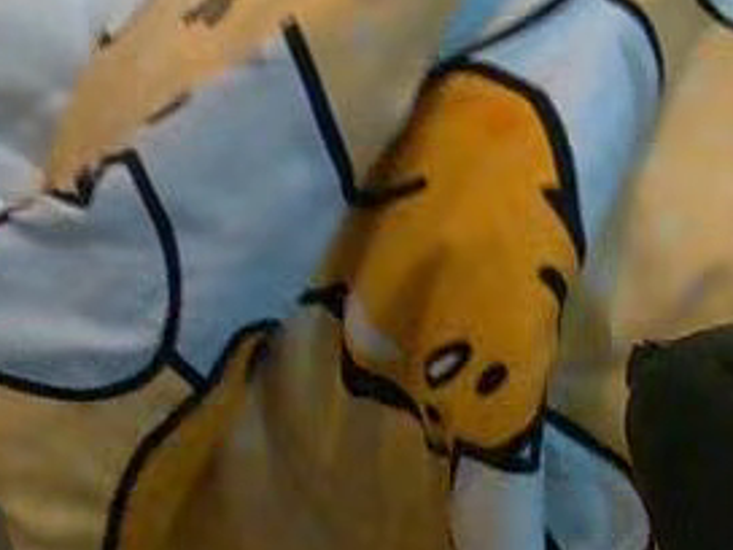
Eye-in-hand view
Is point 216,303 out past 300 mm from the camera?
A: Yes B: No
A

what depth is point 106,165 at
A: 405 mm B: 113 mm C: 264 mm D: 172 mm
A

Report the depth value at point 513,518.
A: 359 mm B: 645 mm
A

From this vantage point, how far off is point 378,327?
A: 1262 mm B: 2244 mm C: 710 mm D: 399 mm
D

What is the Euclidean distance between point 378,327 and point 106,165?
A: 117 mm B: 56 mm
A

Who's farther from the camera here, point 60,103 or point 467,362?
A: point 467,362 B: point 60,103
B

